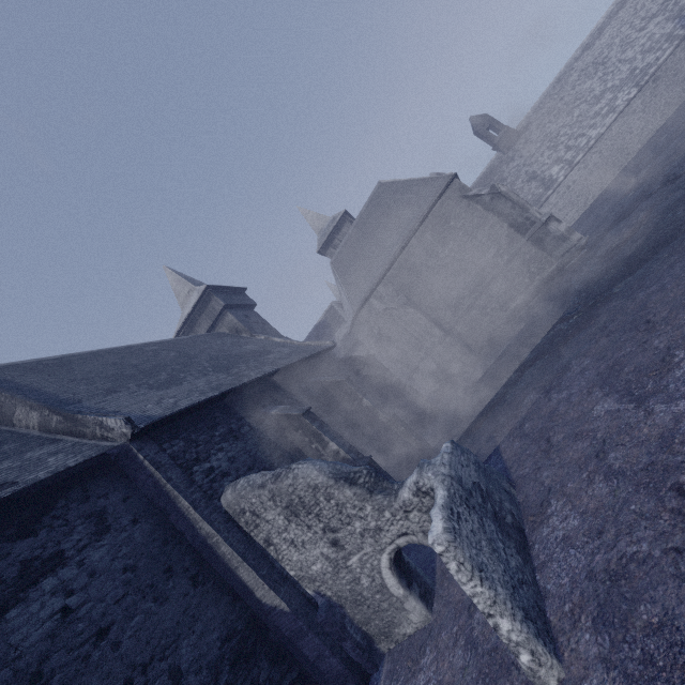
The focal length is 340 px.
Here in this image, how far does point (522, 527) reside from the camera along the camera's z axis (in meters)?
6.01

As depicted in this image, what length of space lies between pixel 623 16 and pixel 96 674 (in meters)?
47.3

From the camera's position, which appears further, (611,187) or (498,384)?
(611,187)

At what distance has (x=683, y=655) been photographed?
9.86 ft

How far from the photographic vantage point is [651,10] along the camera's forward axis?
26156mm

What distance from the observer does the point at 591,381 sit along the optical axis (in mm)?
7609

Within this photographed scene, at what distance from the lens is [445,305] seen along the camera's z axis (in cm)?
2069

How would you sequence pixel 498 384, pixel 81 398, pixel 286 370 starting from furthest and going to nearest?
pixel 286 370 > pixel 498 384 > pixel 81 398

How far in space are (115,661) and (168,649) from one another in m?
0.81

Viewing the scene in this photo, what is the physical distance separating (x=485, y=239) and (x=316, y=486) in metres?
17.1

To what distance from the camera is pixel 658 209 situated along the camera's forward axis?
12023mm

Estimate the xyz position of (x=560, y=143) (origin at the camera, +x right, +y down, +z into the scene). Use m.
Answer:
(17.71, -16.14, 27.84)

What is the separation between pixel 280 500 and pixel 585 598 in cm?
514

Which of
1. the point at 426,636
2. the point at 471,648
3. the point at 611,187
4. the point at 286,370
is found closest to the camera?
the point at 471,648

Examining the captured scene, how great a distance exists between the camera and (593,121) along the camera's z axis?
86.1 feet

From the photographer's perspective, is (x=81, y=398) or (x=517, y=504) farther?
(x=81, y=398)

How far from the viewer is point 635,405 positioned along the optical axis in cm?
584

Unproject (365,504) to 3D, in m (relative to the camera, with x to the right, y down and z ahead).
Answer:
(0.43, 3.02, 6.37)

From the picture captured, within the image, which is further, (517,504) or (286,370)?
(286,370)

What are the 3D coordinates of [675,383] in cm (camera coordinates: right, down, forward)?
(525, 65, 539)

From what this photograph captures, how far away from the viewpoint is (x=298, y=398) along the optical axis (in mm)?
13508

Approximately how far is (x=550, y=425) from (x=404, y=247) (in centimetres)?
1497

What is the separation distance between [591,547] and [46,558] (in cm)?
839
